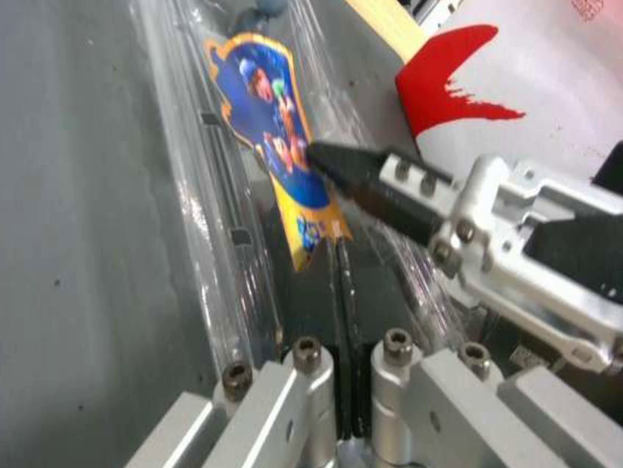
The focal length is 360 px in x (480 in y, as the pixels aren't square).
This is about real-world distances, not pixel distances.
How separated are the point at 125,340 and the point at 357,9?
393 millimetres

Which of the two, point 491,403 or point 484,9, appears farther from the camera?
point 484,9

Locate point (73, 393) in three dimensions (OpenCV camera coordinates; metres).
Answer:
(-0.060, 0.030, 0.088)

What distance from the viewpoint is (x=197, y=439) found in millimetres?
71

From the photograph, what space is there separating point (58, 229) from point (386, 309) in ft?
0.315

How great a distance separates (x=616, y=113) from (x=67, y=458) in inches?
11.52

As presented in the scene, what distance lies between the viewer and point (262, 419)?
7.0cm

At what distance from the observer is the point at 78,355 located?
0.301 ft

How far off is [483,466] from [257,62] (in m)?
0.139

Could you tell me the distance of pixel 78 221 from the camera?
105 mm

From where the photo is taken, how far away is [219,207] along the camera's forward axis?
0.140m

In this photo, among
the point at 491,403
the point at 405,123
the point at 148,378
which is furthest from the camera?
the point at 405,123

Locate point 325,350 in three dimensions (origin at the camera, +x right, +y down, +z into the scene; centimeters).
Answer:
(0.4, 2.2, 9.2)

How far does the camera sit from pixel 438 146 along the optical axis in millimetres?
324

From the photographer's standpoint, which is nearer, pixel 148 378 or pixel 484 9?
pixel 148 378

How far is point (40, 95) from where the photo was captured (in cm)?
11.4

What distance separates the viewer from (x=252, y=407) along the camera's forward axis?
7.3cm

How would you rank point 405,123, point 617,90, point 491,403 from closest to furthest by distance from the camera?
point 491,403
point 617,90
point 405,123

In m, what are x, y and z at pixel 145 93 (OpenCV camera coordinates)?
(-0.068, -0.043, 0.144)

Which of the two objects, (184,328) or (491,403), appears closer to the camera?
(491,403)

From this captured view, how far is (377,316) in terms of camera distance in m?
0.101

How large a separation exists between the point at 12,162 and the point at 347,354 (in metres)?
0.103
